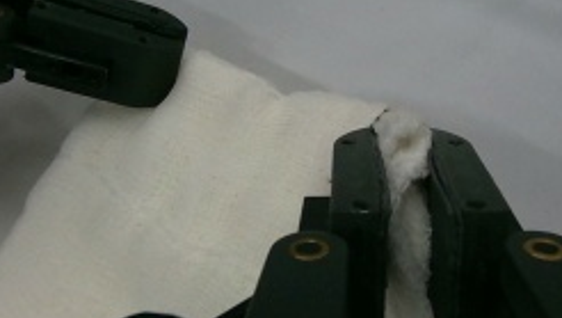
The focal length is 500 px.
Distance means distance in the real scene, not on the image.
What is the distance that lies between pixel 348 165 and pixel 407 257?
1.9cm

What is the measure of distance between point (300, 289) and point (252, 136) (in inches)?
3.07

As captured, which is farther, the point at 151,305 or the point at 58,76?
the point at 58,76

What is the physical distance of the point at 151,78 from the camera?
0.507 ft

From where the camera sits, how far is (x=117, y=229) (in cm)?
13.6

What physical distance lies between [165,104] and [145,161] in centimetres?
2.1

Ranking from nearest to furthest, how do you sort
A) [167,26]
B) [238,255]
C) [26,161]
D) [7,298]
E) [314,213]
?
[314,213], [238,255], [7,298], [167,26], [26,161]

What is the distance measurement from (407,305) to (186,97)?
3.87 inches

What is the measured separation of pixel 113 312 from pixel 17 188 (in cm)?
9.8

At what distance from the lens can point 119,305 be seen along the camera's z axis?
121mm

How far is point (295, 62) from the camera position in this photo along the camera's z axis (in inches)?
6.94

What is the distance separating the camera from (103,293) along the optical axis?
0.409 ft

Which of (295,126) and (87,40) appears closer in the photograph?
(295,126)

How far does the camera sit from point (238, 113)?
14.3 centimetres

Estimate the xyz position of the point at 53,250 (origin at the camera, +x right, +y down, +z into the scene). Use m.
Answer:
(-0.060, 0.024, 0.143)

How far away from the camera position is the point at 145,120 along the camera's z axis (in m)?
0.160

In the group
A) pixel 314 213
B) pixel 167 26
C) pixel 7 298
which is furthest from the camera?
pixel 167 26

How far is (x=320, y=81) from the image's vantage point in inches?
6.60

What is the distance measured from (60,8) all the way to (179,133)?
1.93 inches

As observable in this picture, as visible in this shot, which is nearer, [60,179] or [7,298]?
[7,298]

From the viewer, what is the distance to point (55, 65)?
151 mm

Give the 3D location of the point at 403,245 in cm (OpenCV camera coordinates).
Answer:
(2.2, 1.6, 8.8)

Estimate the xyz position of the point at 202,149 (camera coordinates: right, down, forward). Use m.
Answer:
(-0.021, -0.003, 0.142)
